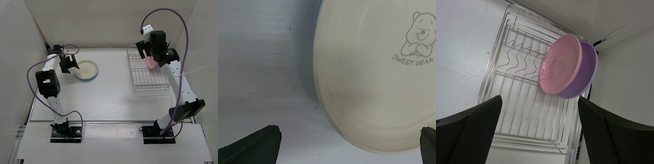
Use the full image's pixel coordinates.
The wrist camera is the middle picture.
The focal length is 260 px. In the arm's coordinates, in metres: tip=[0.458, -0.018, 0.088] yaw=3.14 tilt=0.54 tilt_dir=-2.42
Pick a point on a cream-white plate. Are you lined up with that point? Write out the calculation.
Cream-white plate: pixel (421, 43)
Going straight down, the gripper lands at: (323, 94)
Offset right in the image ≈ 0.098 m
Offset up in the image ≈ 0.021 m
Image right, in the arm's axes = (cos(yaw), sin(yaw)) = (cos(3.14), sin(3.14)) = (-1.000, 0.002)
Image up, in the arm's axes = (-sin(yaw), cos(yaw)) = (-0.002, -1.000)
Move = offset right · image right + offset up · image up = 0.098 · (-1.000, 0.002) + 0.021 · (-0.002, -1.000) = (-0.098, -0.021) m
New position = tip + move = (0.458, -0.018) + (-0.098, -0.021) = (0.360, -0.039) m
Length of the move = √((-0.098)² + (-0.021)²) = 0.100 m
Lined up (within 0.02 m)? 0.100 ≥ 0.02, so no
